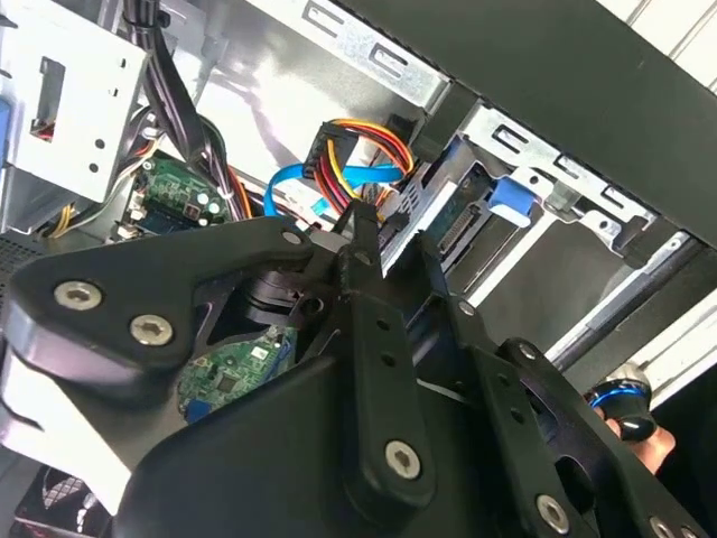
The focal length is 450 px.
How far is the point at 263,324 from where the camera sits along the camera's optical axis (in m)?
0.11

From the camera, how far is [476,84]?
0.13 meters

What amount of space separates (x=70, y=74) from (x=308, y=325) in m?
0.12

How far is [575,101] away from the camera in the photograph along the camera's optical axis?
0.438 ft

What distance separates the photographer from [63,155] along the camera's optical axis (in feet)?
0.51

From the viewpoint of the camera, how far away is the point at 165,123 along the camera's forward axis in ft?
0.67

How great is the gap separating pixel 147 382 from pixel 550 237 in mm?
252

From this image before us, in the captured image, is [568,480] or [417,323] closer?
[568,480]

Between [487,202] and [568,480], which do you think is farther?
[487,202]

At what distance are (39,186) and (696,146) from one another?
0.25 metres

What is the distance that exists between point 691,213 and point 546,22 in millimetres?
85

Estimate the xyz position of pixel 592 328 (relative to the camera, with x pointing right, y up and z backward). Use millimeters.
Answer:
(99, -26, -186)

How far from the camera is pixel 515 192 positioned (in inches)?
6.53

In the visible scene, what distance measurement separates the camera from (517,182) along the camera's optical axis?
0.16 metres

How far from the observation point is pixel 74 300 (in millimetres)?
65

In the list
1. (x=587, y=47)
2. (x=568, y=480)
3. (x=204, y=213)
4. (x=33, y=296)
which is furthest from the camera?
(x=204, y=213)

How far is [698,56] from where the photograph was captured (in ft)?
0.94

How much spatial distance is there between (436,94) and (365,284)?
0.228 feet

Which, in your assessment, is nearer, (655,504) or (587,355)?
(655,504)

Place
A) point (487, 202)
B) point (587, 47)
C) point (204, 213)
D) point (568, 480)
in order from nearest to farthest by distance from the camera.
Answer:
1. point (568, 480)
2. point (587, 47)
3. point (487, 202)
4. point (204, 213)

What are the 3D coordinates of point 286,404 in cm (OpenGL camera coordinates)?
(-1.1, -2.2, -7.1)

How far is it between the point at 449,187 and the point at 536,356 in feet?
0.27

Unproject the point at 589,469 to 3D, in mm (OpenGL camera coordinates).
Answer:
(49, -43, -93)
